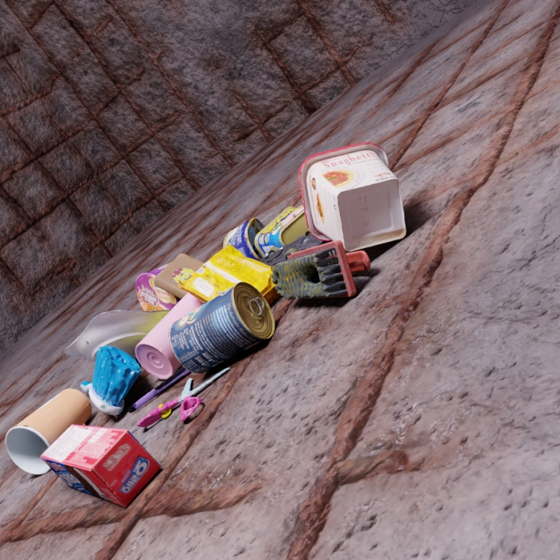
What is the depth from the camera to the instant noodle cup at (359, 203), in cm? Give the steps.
Opposite edges: (342, 147), (361, 249)
Real size across the view ≈ 12.7 cm
Apparent size = √((361 − 342)² + (249 − 147)²) = 104 px
Focal length ≈ 710 px
Depth = focal length × real size / apparent size = 710 × 12.7 / 104 = 86.7 cm
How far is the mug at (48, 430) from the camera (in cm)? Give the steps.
Opposite edges: (76, 389), (17, 466)
Real size across the view ≈ 14.1 cm
Apparent size = √((76 − 17)² + (466 − 389)²) = 97 px
Depth = focal length × real size / apparent size = 710 × 14.1 / 97 = 103.2 cm
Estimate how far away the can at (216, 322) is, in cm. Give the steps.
Opposite edges: (174, 353), (269, 305)
Real size across the view ≈ 13.0 cm
Apparent size = √((269 − 174)² + (353 − 305)²) = 106 px
Depth = focal length × real size / apparent size = 710 × 13.0 / 106 = 87.1 cm
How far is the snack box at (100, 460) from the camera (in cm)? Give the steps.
Opposite edges: (66, 429), (137, 495)
Real size across the view ≈ 10.7 cm
Apparent size = √((137 − 66)² + (495 − 429)²) = 97 px
Depth = focal length × real size / apparent size = 710 × 10.7 / 97 = 78.3 cm
